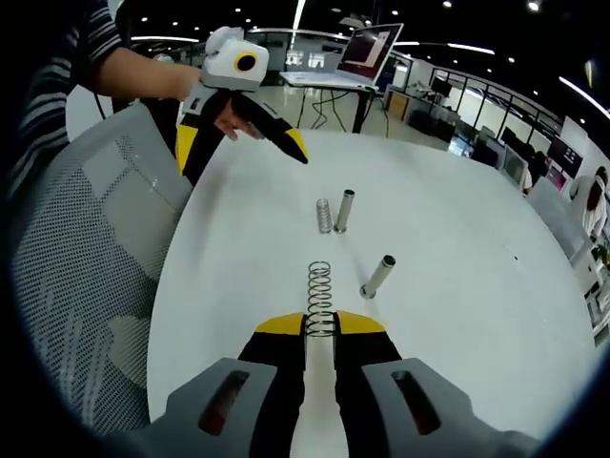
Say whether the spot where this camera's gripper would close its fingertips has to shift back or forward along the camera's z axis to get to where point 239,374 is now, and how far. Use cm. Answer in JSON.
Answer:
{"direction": "back", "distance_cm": 7.5}

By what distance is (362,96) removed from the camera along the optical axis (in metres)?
0.669

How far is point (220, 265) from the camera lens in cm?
19.6

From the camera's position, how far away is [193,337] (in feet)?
0.448

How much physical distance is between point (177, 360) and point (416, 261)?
281 mm

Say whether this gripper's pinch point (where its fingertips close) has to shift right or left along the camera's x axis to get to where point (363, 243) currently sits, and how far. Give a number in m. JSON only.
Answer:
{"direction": "right", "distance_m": 0.058}

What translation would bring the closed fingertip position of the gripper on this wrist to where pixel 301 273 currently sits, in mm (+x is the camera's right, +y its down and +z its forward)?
(-16, -14, 78)

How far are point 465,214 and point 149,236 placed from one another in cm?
54.0

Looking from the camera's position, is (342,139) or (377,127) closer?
(342,139)

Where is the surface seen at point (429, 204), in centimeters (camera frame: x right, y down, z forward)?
(21.6, -4.1, 33.0)

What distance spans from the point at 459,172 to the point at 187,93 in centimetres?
71.3

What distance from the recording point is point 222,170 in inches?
12.99

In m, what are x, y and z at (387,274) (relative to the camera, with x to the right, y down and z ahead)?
(0.063, 0.040, 0.161)

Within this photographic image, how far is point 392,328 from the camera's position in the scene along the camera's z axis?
0.166m

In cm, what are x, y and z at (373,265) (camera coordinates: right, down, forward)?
(6.8, 4.4, 22.0)

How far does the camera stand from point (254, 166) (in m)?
0.348

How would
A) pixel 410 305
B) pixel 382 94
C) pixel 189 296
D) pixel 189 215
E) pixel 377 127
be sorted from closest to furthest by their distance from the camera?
pixel 189 296 < pixel 410 305 < pixel 189 215 < pixel 377 127 < pixel 382 94

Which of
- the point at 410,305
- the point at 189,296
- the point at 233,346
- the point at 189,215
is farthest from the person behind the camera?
the point at 189,215

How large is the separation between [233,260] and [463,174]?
2.214ft

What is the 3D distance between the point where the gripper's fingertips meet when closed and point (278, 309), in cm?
5.9

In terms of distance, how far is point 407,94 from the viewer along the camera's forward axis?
3.676 m

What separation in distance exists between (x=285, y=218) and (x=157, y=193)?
0.615 ft

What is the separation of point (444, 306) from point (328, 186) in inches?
9.67

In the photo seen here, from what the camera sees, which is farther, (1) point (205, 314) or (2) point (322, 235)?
(2) point (322, 235)

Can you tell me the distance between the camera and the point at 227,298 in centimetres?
17.1

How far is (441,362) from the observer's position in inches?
5.38

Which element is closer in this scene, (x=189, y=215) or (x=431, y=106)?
(x=189, y=215)
